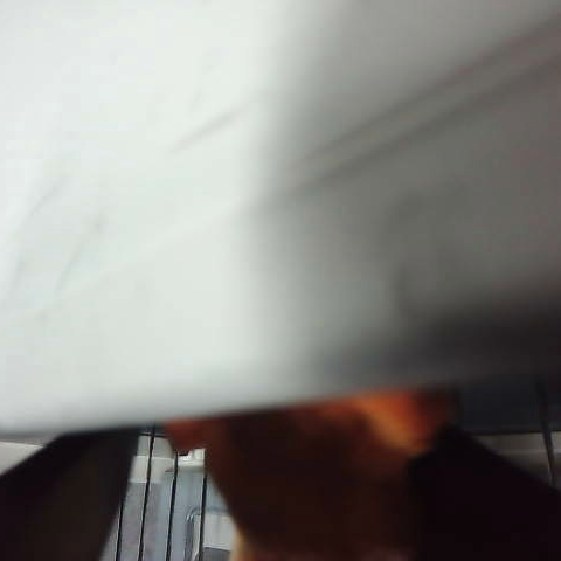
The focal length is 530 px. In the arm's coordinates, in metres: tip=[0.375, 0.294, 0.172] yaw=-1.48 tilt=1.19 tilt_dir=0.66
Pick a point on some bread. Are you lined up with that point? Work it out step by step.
Bread: at (325, 469)
Spot straight below the gripper: (262, 405)
Offset right in the picture ~ 0.024 m
Offset up in the picture ~ -0.018 m
Picture right, in the arm's axes = (cos(yaw), sin(yaw)) = (cos(-1.48), sin(-1.48)) = (0.091, -0.996)
Picture up, in the arm's axes = (-sin(yaw), cos(yaw)) = (0.996, 0.091)
Move = offset right * picture right + offset up * picture up = 0.024 * (0.091, -0.996) + (-0.018) * (0.996, 0.091) = (-0.016, -0.026) m
New position = tip + move = (0.375, 0.294) + (-0.016, -0.026) = (0.359, 0.268) m
Distance to move = sqrt((-0.016)**2 + (-0.026)**2) = 0.031 m
Lined up (within 0.02 m)? 0.031 >= 0.02, so no
